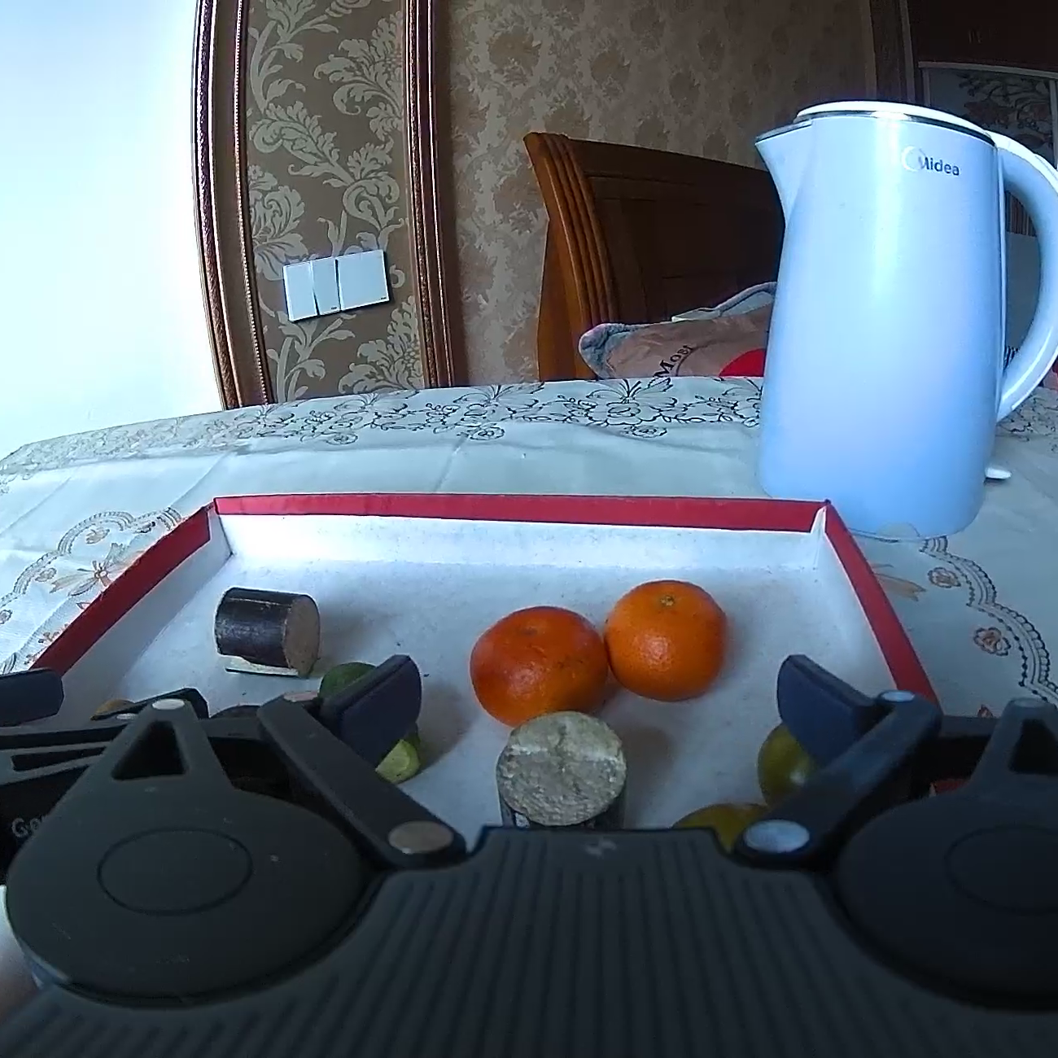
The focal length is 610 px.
Input: Which has the larger distance to the camera, the white kettle or the green fruit at (786, 766)?
Output: the white kettle
Input: How far apart, point to point, are the white kettle at (885, 391) and the orange at (664, 633)? Roughly is fine. Say it as you would aloud.
Output: one hundred eighty-seven millimetres
Input: Does a 20 millimetres opening suffice to grasp the orange at (664, 633) across its width? Yes or no?
Output: no
Input: Tell me the distance from the viewpoint to the orange at (664, 633). Roughly is fine. Say it as you would aloud.
Output: one hundred ninety millimetres
